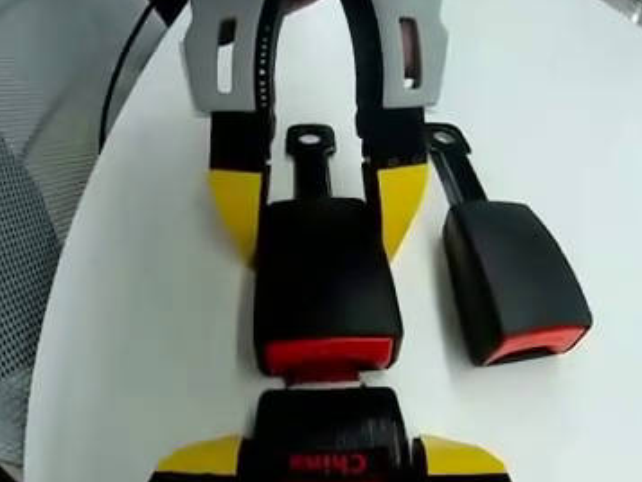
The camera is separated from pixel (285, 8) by 0.128 m.
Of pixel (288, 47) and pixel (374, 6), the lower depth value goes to pixel (374, 6).
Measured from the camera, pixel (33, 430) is 0.115 m away.
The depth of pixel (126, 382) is 0.135 m.
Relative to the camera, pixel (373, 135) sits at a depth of 0.142 m.
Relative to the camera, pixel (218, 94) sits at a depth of 0.126 m.
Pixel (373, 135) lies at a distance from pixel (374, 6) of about 0.051 m.
